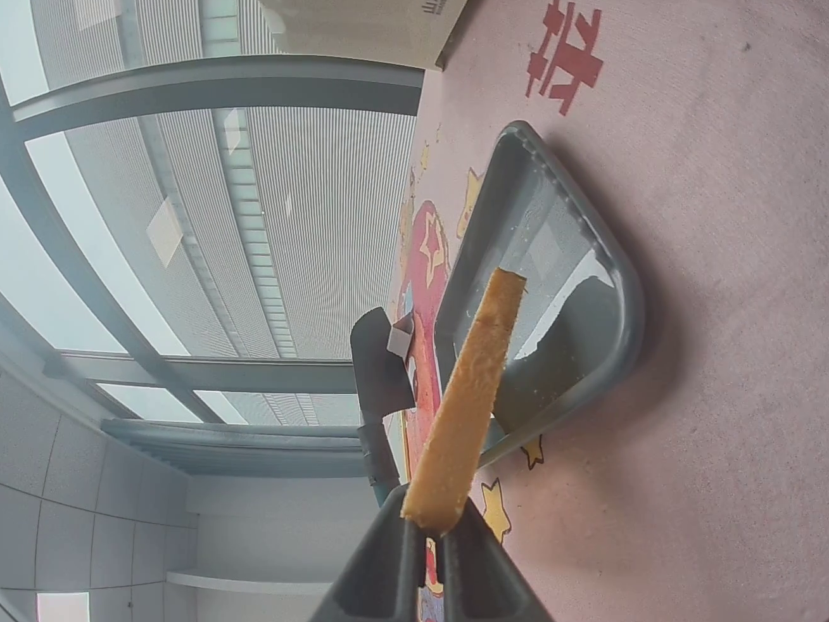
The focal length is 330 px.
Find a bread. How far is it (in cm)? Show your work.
Position in the image: (465, 403)
Edge pixels: (443, 394), (492, 411)
Span in pixels = sqrt((492 - 443)^2 + (411 - 394)^2) = 52 px
Physical span: about 1.2 cm
Distance = focal length * physical span / span in pixels = 330 * 1.2 / 52 = 7.6 cm
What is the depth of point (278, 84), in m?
0.55
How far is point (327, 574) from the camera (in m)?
2.83
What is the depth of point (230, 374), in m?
1.64
